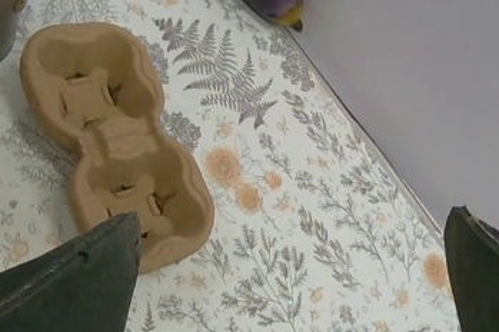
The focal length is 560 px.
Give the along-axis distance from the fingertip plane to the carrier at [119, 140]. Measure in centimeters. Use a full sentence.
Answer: Along where the gripper points, the separation between its tips and the carrier at [119, 140] is 21.4 centimeters.
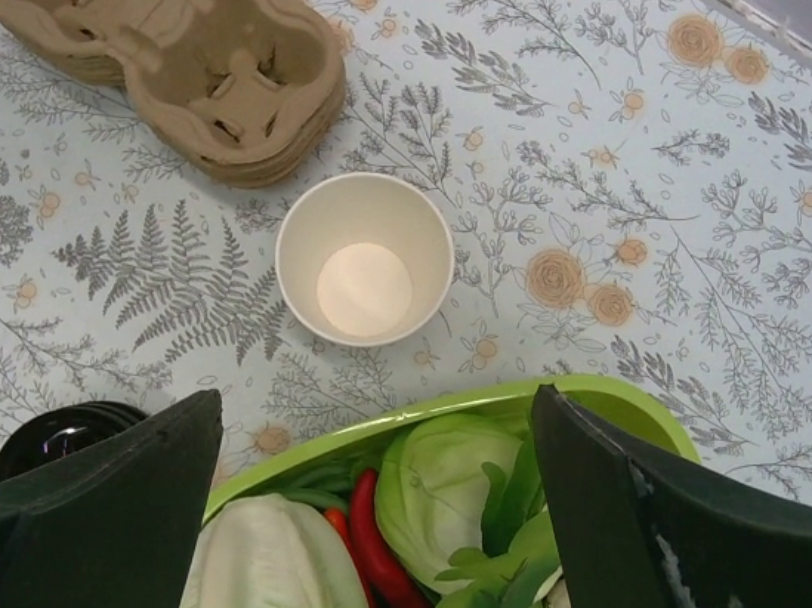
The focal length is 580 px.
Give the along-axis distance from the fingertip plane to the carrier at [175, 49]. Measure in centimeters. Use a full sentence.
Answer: Along where the gripper points, the separation between its tips and the carrier at [175, 49] is 24.6 centimeters.
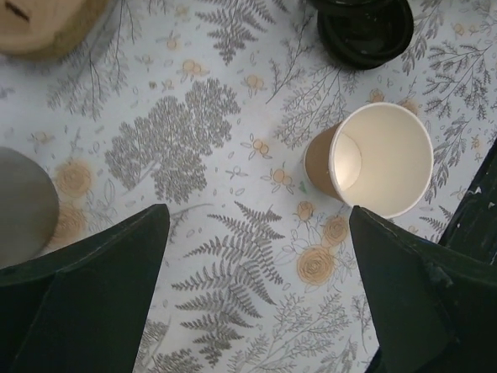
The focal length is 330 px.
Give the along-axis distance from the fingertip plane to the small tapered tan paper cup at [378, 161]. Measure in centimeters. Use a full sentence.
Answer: Along where the gripper points, the separation between its tips and the small tapered tan paper cup at [378, 161] is 13.0 centimeters.
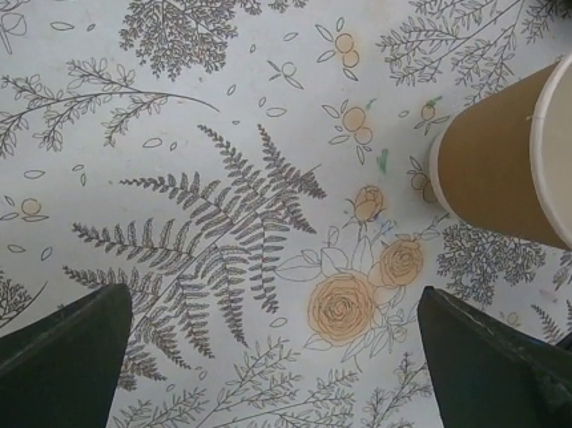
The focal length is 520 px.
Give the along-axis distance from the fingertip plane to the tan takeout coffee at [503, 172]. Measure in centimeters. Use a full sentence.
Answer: Along where the gripper points, the separation between its tips and the tan takeout coffee at [503, 172] is 6.0 centimeters.
